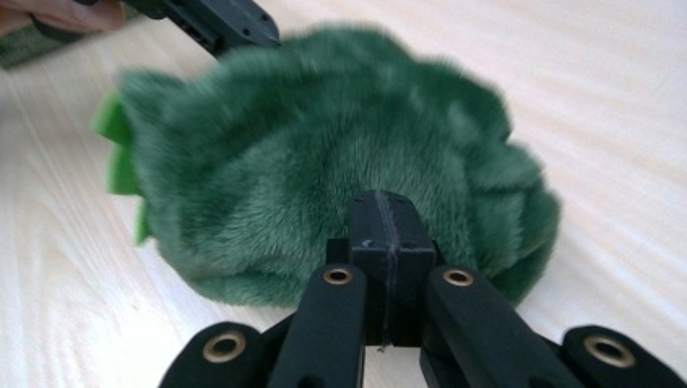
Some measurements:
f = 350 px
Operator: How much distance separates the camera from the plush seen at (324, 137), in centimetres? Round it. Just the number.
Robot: 12
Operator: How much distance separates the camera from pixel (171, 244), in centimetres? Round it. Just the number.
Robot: 11
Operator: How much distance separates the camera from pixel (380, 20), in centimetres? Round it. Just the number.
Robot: 26
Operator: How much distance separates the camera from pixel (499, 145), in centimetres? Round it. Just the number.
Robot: 11
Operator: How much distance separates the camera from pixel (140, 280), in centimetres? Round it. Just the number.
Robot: 17
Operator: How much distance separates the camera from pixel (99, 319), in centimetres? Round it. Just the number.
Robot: 16
